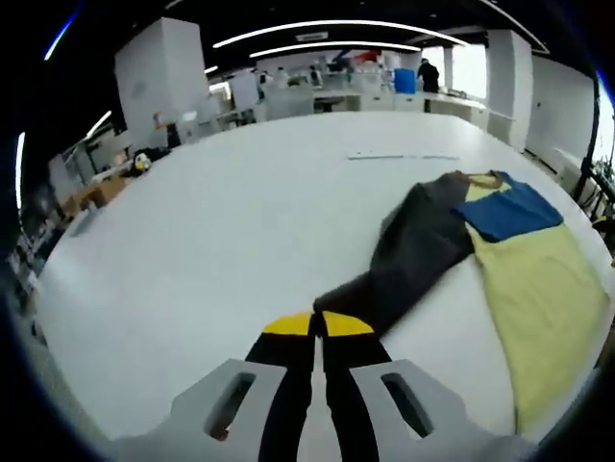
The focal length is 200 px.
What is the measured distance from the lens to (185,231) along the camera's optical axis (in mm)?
290

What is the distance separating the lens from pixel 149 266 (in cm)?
23.5

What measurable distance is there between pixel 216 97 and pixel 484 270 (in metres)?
2.61

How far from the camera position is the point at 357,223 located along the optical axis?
256mm

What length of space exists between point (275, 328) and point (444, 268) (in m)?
0.18

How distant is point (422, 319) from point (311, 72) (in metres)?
6.20

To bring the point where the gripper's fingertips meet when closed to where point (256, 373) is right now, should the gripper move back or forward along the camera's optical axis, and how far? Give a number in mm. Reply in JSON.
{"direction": "back", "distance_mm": 73}

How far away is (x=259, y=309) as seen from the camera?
17.9 cm

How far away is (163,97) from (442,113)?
3867mm

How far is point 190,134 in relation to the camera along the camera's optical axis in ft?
2.62

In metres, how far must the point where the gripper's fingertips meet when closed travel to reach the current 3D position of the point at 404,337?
0.09

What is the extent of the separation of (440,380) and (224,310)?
208 millimetres

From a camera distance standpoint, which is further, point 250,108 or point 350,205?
point 250,108

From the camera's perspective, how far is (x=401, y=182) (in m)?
0.32

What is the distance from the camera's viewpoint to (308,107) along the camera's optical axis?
1.54m

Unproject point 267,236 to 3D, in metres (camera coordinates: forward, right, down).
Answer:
(0.257, -0.061, 0.012)

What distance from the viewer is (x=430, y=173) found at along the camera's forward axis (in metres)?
0.34

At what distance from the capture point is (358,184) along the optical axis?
32.9 centimetres

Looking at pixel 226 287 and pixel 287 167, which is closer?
pixel 226 287

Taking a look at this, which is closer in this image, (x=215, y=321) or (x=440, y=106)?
(x=215, y=321)

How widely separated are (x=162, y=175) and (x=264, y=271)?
0.65 m

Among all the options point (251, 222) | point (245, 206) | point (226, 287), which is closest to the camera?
point (226, 287)

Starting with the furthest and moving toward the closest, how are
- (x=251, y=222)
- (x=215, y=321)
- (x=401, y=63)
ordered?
(x=401, y=63) > (x=251, y=222) > (x=215, y=321)

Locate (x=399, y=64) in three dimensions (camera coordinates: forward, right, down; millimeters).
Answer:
(4176, 2444, -4731)

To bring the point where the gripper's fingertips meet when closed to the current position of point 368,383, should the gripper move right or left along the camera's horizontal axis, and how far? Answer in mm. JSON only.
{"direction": "right", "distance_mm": 20}

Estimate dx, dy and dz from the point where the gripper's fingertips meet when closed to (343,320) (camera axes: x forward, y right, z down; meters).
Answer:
(-0.029, 0.017, -0.003)

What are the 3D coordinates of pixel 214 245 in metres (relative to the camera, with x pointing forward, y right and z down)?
(0.254, -0.137, 0.026)
